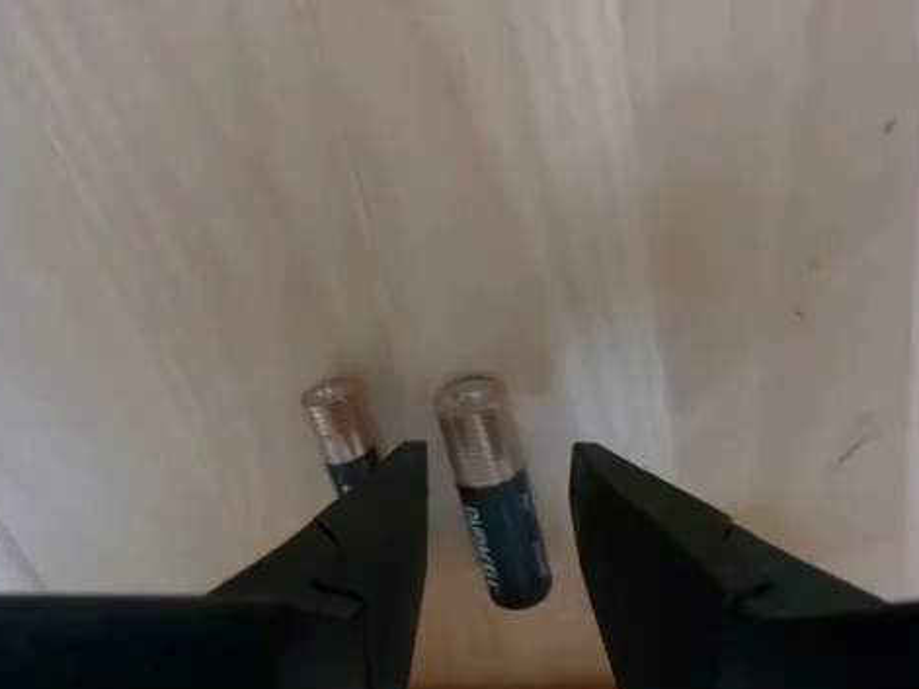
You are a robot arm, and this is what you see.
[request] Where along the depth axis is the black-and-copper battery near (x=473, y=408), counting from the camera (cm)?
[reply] Somewhere near 11.5 centimeters.
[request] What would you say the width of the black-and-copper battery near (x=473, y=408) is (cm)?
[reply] 1.3 centimeters, roughly.
